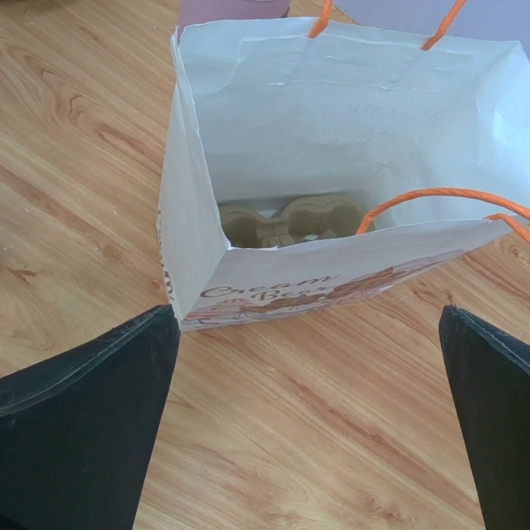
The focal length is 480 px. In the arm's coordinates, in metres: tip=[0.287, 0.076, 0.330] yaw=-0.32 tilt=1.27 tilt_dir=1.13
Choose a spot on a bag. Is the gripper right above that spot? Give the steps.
Bag: pixel (326, 107)
Going straight down, the gripper lands at: (192, 399)
Gap right in the image ~ 0.052 m
Gap up in the image ~ 0.180 m
Image right, in the arm's axes = (cos(yaw), sin(yaw)) = (cos(-0.32), sin(-0.32)) = (0.949, -0.315)
Image up, in the arm's axes = (-sin(yaw), cos(yaw)) = (0.315, 0.949)
Move = gap right * image right + gap up * image up = 0.052 * (0.949, -0.315) + 0.180 * (0.315, 0.949) = (0.106, 0.154) m
Target = tip + move = (0.287, 0.076) + (0.106, 0.154) = (0.393, 0.230) m
Distance to move = sqrt(0.106**2 + 0.154**2) = 0.187 m
Lined up (within 0.02 m)? 0.187 >= 0.02, so no
